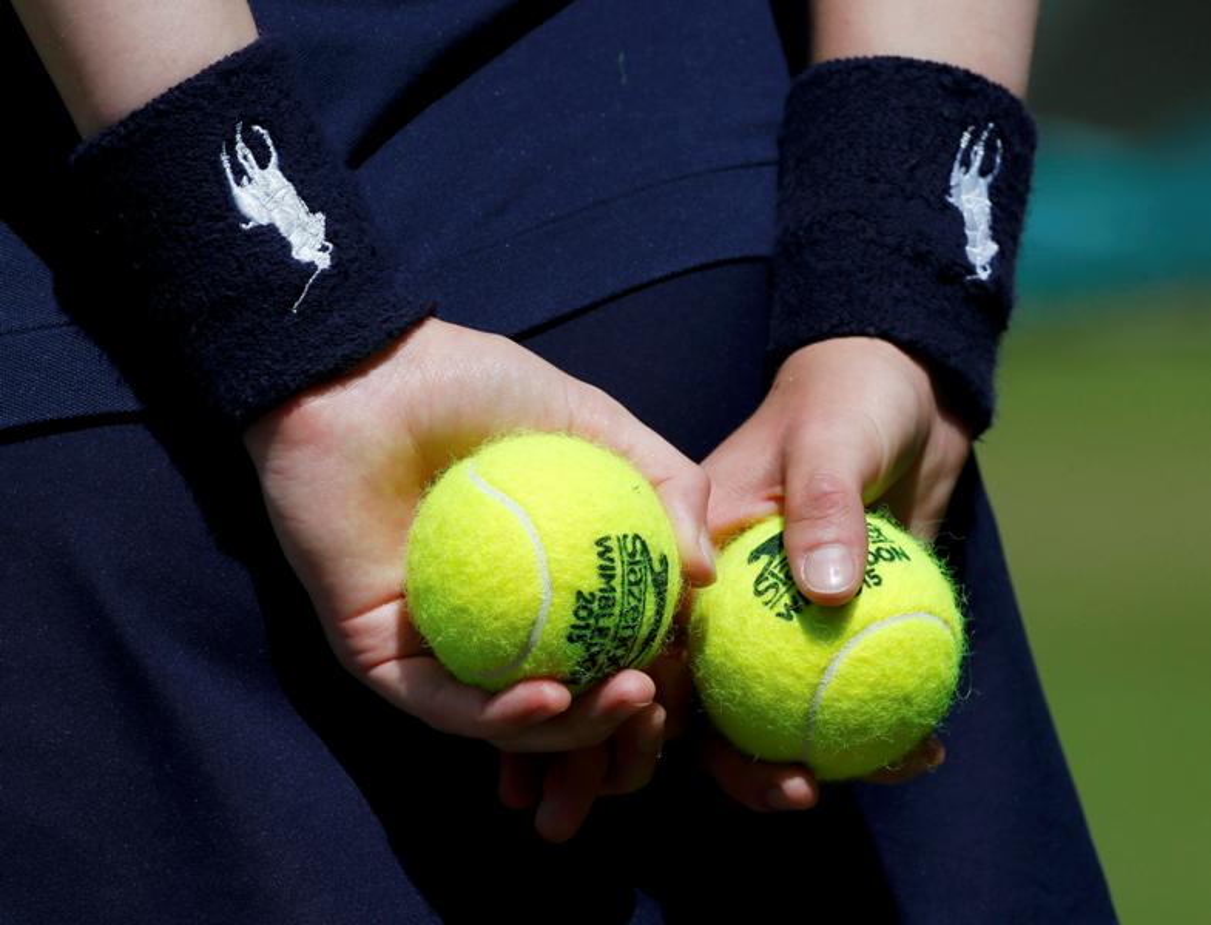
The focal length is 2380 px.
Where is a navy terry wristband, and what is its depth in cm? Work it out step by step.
Pixel: (235, 238)
Edge pixels: (158, 99), (315, 383)
Size in the image = sqrt((315 - 158)^2 + (383 - 99)^2) = 325 px
Physical size ≈ 7.7 cm
Distance = focal length * physical size / size in the image = 2380 * 7.7 / 325 = 56.4 cm
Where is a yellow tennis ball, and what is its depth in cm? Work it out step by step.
Pixel: (542, 563)
Edge pixels: (406, 566), (678, 563)
Size in the image = sqrt((678 - 406)^2 + (566 - 563)^2) = 272 px
Physical size ≈ 6.7 cm
Distance = focal length * physical size / size in the image = 2380 * 6.7 / 272 = 58.6 cm
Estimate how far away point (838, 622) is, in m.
0.627
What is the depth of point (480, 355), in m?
0.576
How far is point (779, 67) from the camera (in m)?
0.685
